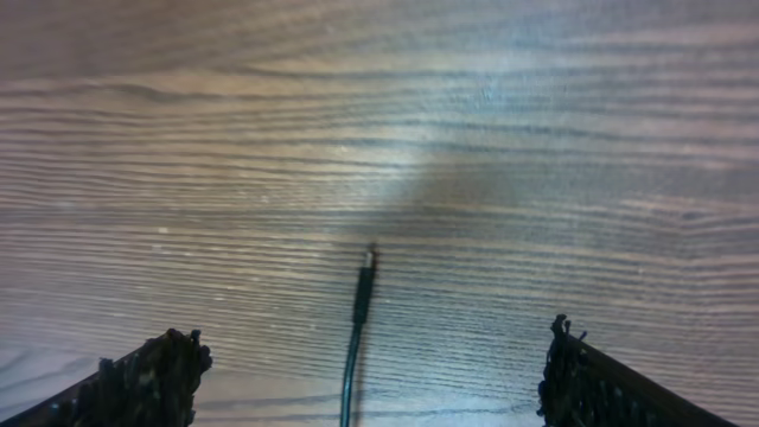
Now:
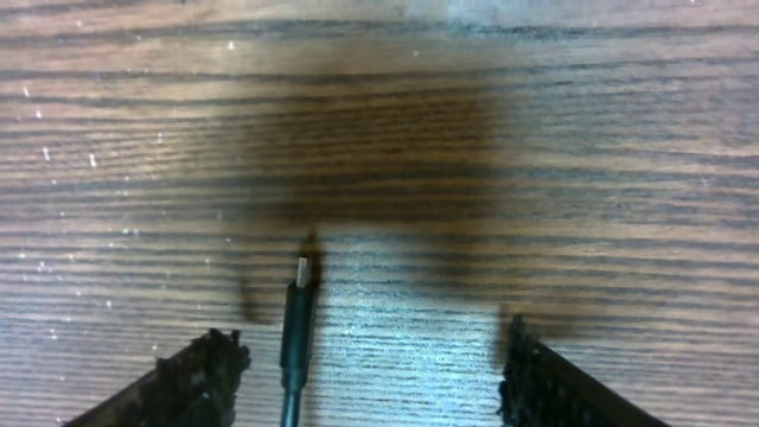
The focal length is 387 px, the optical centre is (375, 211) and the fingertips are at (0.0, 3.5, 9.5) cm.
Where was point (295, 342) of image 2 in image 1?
[360, 301]
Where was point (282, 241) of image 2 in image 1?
[354, 245]
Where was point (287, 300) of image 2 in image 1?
[357, 278]
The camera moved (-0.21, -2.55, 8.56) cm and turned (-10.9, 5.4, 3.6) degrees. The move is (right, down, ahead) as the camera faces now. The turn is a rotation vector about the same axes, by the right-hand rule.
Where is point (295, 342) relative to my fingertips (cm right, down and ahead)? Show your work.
Match in image 1: (360, 301)
Lens distortion: small
With the camera's turn undone = (360, 301) rotated by (10.9, -5.4, -3.6) degrees = (327, 228)
Parallax in y = 228 − 342 = -114 px
Pixels from centre = 228 − 211 = 17 px
Depth = (focal length × move down − pixels from centre × move ahead) / parallax = (387 × (-2.55) − 17 × 8.56) / (-114) = (-986.85 − 145.52) / (-114) = -1132.37 / (-114) = 9.9 cm
Right of the camera = (x − centre x) × depth / focal length = (295 − 375) × 9.9 / 387 = -2.0 cm
Down from the camera = (y − centre y) × depth / focal length = (342 − 211) × 9.9 / 387 = 3.4 cm
Offset = (right, down, depth) − fingertips = (-2.0, 3.4, 9.9) − (0.0, 3.5, 9.5) = (-2.0, -0.1, 0.4) cm
Between the fingers? maybe
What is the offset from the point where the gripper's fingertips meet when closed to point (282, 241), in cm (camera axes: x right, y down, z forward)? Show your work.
Match in image 1: (354, 245)
Lens distortion: small
With the camera's turn undone = (354, 245) rotated by (10.9, -5.4, -3.6) degrees = (317, 174)
Parallax in y = 174 − 241 = -67 px
Pixels from centre = 174 − 211 = -37 px
Depth = (focal length × move down − pixels from centre × move ahead) / parallax = (387 × (-2.55) − (-37) × 8.56) / (-67) = (-986.85 − (-316.72)) / (-67) = -670.13 / (-67) = 10.0 cm
Right of the camera = (x − centre x) × depth / focal length = (282 − 375) × 10.0 / 387 = -2.4 cm
Down from the camera = (y − centre y) × depth / focal length = (241 − 211) × 10.0 / 387 = 0.8 cm
Offset = (right, down, depth) − fingertips = (-2.4, 0.8, 10.0) − (0.0, 3.5, 9.5) = (-2.4, -2.7, 0.5) cm
Between the fingers? no
